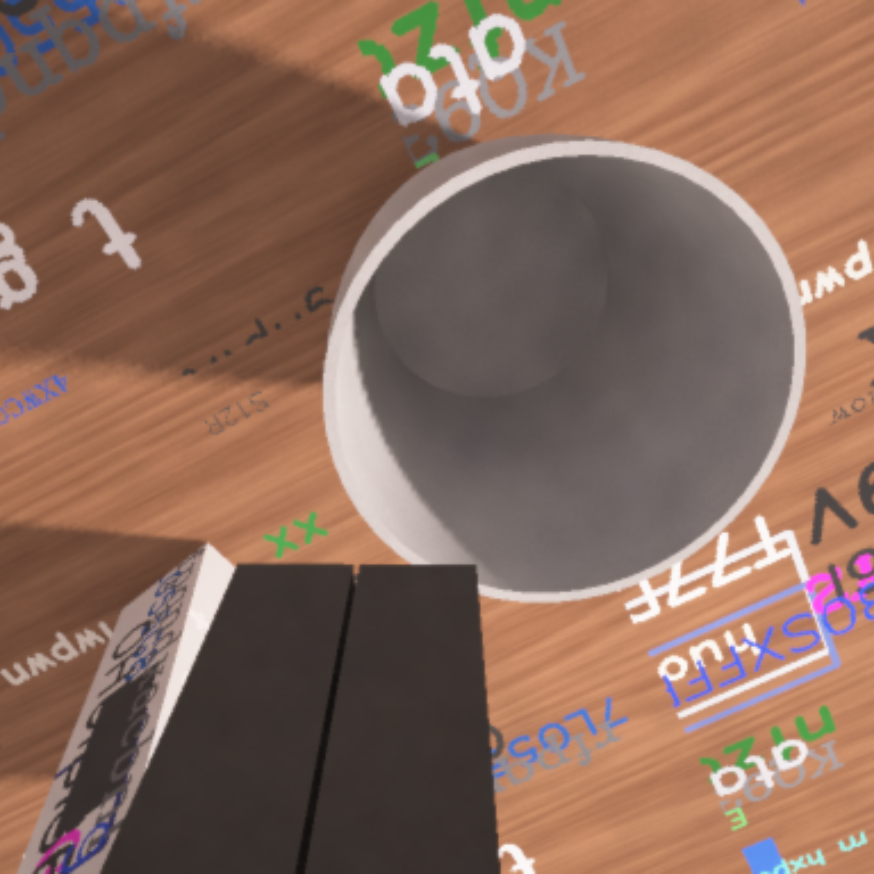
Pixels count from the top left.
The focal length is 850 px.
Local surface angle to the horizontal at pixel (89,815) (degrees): 90 degrees
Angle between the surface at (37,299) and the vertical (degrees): 90 degrees
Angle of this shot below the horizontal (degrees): 66 degrees
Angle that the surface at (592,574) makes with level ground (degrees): 88 degrees
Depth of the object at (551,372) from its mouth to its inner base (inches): 3.0 inches
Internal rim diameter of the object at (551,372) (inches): 3.0 inches
